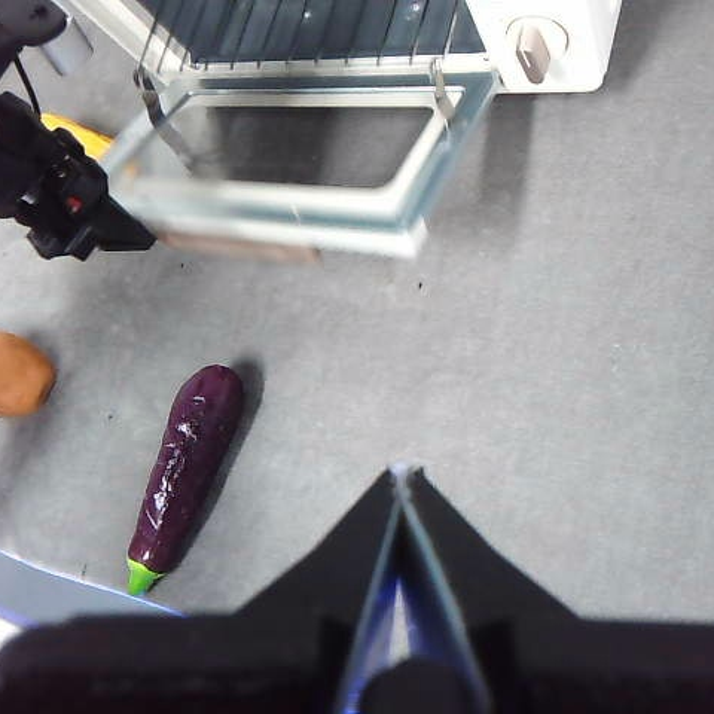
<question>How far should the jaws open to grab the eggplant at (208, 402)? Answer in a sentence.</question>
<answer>A gripper closing on the eggplant at (208, 402) needs an opening of about 4.0 cm.</answer>
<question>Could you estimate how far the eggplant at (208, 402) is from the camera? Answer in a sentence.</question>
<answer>The range from the camera to the eggplant at (208, 402) is 46.8 cm.</answer>
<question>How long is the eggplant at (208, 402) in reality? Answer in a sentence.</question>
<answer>Based on the photo, the length of the eggplant at (208, 402) is estimated at 16.4 cm.</answer>
